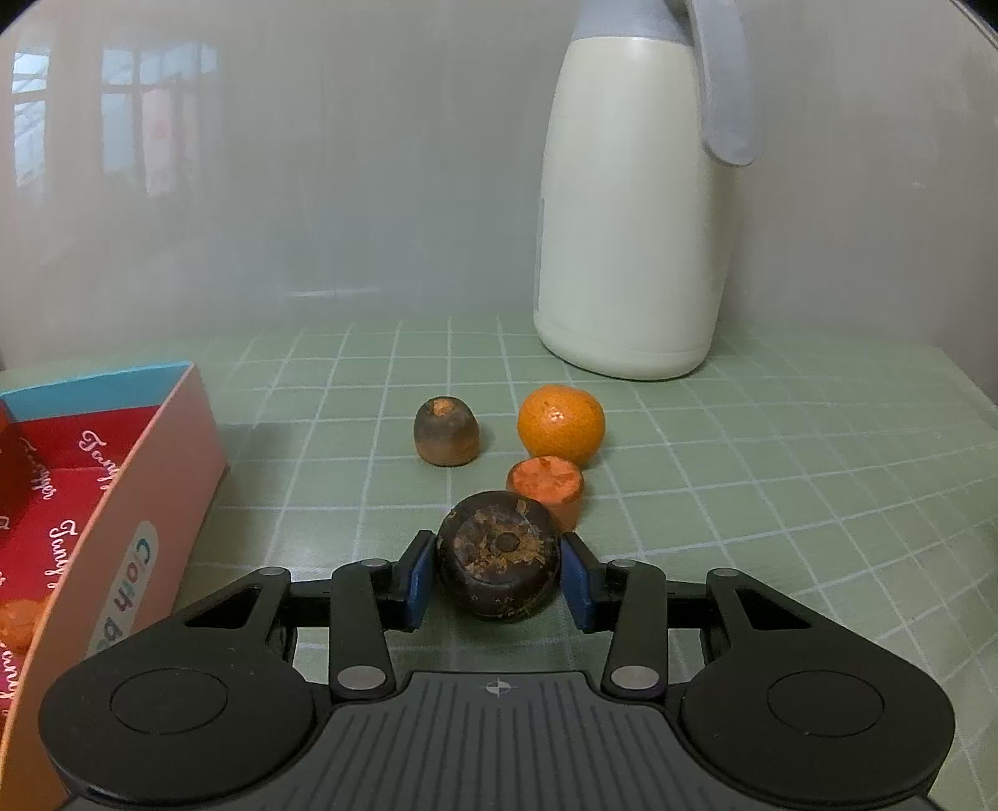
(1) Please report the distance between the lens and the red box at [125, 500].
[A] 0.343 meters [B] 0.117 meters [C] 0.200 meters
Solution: B
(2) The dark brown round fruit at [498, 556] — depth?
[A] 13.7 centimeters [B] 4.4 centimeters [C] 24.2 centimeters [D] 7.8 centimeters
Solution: A
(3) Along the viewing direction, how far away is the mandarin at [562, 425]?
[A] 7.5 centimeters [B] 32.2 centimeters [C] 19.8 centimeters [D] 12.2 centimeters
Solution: C
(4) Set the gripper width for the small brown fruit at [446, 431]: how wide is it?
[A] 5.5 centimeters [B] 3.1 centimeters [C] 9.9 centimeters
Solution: B
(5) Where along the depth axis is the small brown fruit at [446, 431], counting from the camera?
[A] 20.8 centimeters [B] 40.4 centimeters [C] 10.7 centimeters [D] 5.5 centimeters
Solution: A
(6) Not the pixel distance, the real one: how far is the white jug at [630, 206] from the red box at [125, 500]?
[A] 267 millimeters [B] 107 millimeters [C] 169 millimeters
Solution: A
